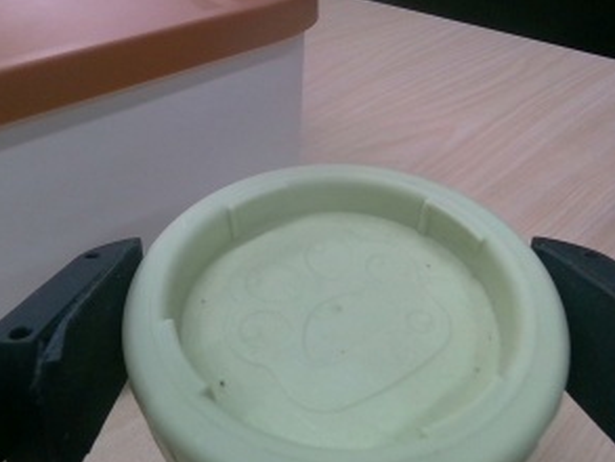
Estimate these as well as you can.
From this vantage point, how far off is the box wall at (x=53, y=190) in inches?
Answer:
~5.1 inches.
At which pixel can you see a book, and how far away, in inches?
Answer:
Not in this picture.
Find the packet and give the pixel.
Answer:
Can't see any packet.
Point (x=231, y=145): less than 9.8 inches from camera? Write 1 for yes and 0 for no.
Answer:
1
